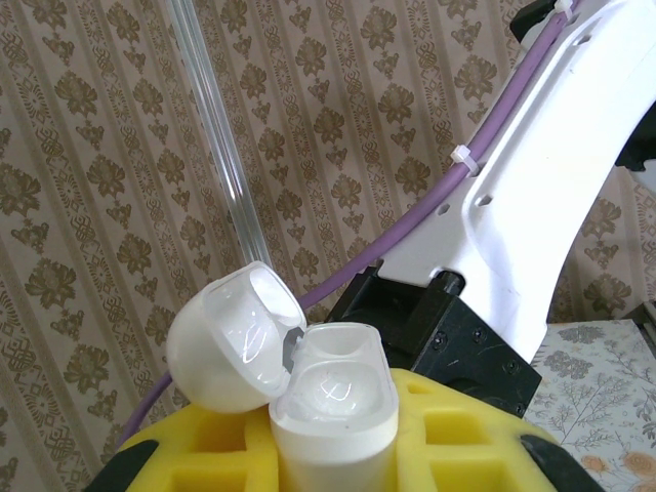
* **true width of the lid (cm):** 2.0
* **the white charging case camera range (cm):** 6.1
